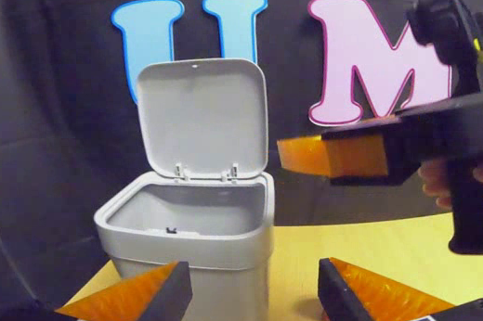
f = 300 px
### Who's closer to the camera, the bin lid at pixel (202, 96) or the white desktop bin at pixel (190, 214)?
the bin lid

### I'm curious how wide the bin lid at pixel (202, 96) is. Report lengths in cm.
19.6 cm

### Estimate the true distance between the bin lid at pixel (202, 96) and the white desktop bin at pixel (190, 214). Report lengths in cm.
23.7 cm

